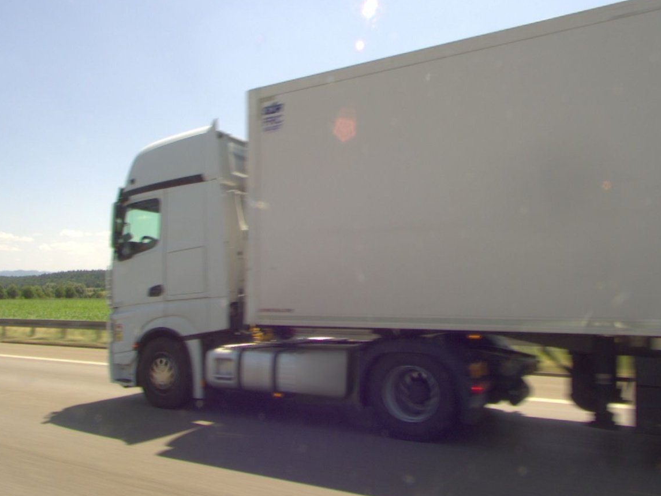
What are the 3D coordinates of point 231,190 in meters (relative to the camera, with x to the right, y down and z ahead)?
(-1.30, -0.71, 7.42)

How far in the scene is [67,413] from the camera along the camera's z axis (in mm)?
7352

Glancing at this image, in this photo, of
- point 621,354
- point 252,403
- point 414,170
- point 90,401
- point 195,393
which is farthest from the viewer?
point 90,401

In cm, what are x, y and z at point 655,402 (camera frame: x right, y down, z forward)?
(303, 139, 530)

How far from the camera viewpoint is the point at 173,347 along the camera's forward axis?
773 cm

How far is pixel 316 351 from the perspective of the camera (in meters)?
6.87

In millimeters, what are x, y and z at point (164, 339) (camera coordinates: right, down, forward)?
(-2340, 1237, 7837)

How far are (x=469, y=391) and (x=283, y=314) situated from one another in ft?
7.72

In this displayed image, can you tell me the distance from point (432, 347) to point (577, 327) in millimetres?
1894

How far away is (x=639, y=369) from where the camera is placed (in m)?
5.30

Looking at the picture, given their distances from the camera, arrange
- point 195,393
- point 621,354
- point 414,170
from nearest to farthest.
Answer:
point 621,354 < point 414,170 < point 195,393

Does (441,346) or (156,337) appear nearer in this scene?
(441,346)

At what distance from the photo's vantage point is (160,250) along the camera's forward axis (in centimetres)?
789

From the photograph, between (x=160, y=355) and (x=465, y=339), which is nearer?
(x=465, y=339)

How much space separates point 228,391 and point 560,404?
13.0 ft

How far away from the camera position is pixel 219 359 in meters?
7.33

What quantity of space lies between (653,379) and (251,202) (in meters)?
4.74

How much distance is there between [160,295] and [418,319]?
3.92 metres

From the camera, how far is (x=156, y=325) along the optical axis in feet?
26.1

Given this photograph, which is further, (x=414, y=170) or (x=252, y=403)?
(x=252, y=403)

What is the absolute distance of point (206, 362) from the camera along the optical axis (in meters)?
7.48

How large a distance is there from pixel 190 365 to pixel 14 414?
2.37m

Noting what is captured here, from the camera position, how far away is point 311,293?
21.8 ft
